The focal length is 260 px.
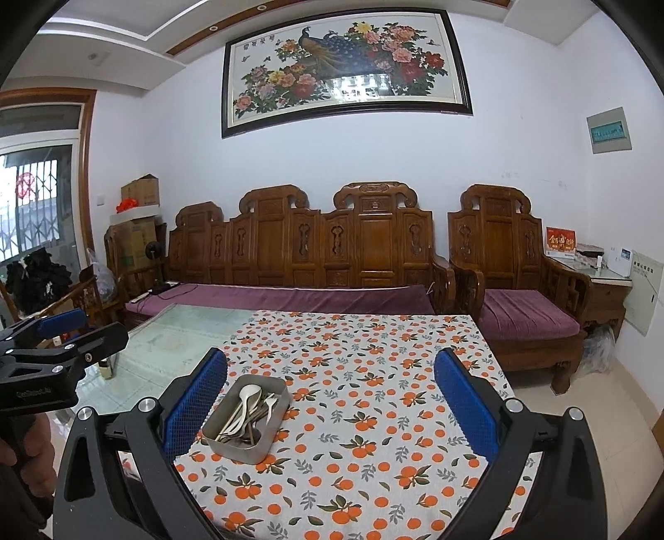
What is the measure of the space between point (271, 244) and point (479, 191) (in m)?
1.416

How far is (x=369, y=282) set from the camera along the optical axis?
1.551 metres

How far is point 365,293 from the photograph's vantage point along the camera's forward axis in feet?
4.759

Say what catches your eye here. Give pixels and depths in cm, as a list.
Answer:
- tray (245, 451): 34.4 cm

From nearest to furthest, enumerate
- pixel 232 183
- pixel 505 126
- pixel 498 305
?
1. pixel 498 305
2. pixel 505 126
3. pixel 232 183

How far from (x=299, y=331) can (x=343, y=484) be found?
1.872ft

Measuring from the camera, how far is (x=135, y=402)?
475 mm

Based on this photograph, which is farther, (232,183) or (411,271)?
(232,183)

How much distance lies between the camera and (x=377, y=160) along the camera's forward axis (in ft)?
4.825

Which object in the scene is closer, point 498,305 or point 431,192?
point 498,305

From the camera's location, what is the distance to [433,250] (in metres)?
1.446

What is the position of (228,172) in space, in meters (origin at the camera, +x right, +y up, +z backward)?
(-0.776, 0.823, -1.721)

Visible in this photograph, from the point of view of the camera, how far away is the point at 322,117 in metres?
1.463

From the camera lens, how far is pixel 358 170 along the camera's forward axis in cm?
151.6

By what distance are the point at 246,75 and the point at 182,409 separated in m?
2.215

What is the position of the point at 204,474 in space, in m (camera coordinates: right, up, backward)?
(-0.227, -0.350, -0.319)

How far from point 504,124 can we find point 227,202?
2093 mm

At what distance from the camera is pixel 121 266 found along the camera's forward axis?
5.248 ft
